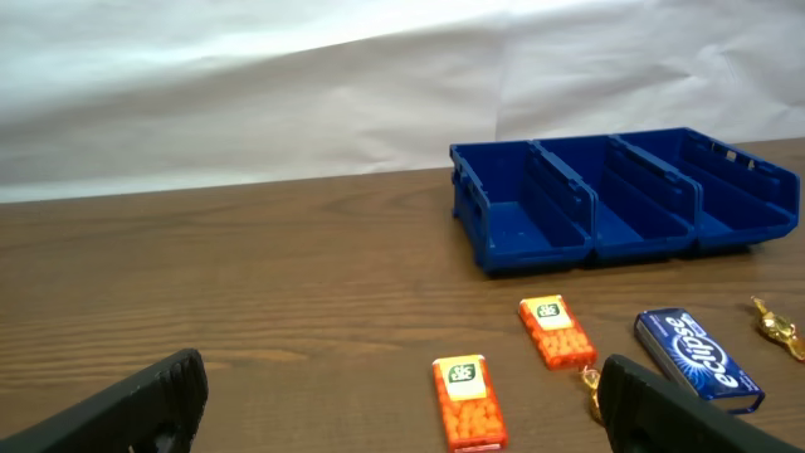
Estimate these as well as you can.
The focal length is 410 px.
1. Are my finger tips less than 63 centimetres off from the gold candy near 777,327? Write 1 for yes and 0 for no.
1
2. Is the target, the blue three-compartment tray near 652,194, left or right of where the fingers are?
Pretty sure it's right.
3. How much further along its pointing direction must the tool tip go to reach the level of the blue three-compartment tray?
Roughly 33.3 centimetres ahead of the tips.
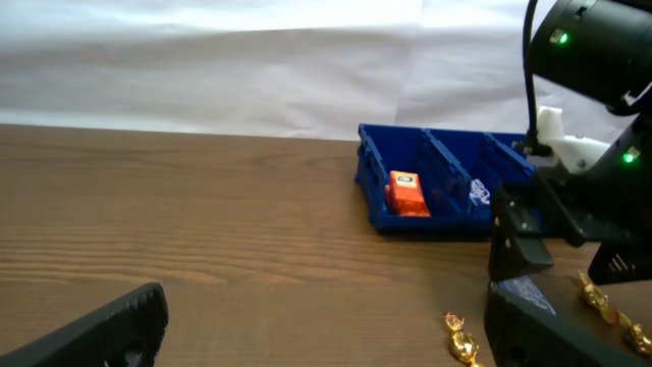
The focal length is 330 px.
4. Are my finger tips less than 10 centimetres off from the gold candy near 463,346? Write 1 for yes and 0 for no.
0
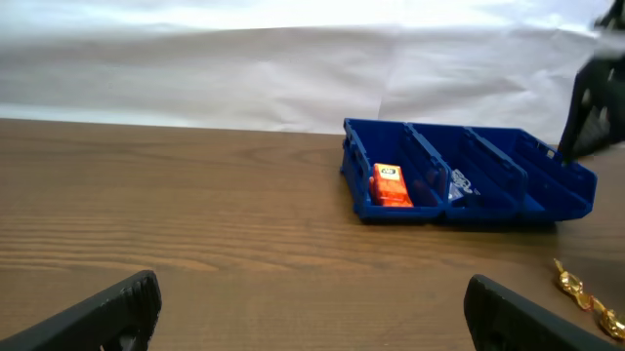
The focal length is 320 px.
5. Are my finger tips less than 15 centimetres off from the orange pack? Write 1 for yes and 0 for no.
0
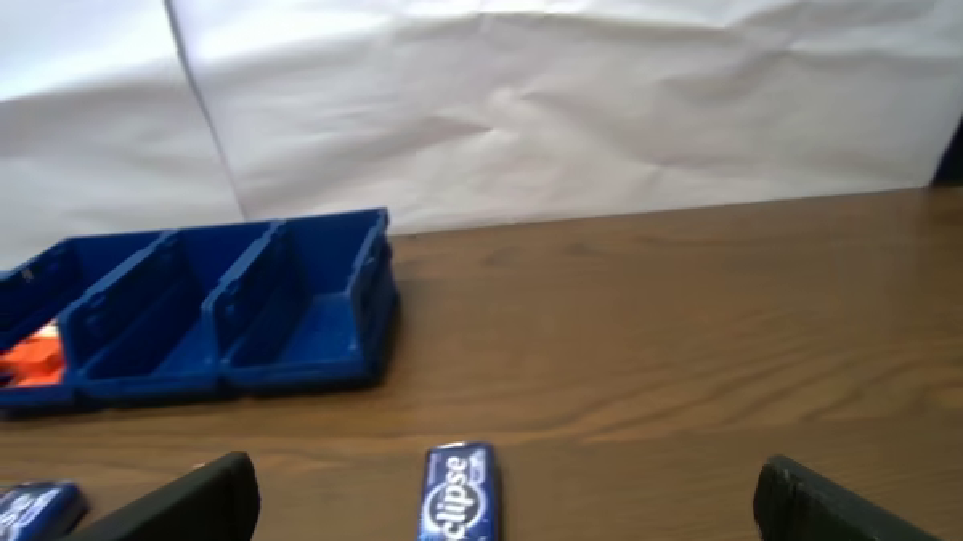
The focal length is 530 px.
6. Are my finger tips less than 30 centimetres off from the dark blue mint box near 458,524? Write 1 for yes and 0 for no.
1
